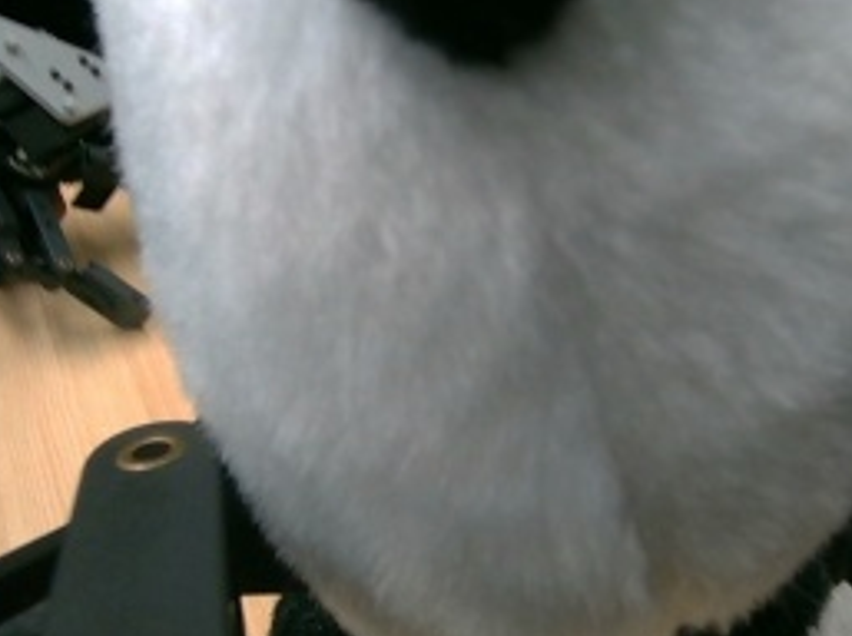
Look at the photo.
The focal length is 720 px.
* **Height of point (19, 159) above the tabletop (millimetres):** 85
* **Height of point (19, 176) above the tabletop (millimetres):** 78
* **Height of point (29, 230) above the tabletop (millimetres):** 60
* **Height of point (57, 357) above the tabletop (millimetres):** 0
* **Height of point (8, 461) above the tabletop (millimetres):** 0
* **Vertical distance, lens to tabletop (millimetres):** 251
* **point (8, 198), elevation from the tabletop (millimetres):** 74
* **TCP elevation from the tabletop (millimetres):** 178
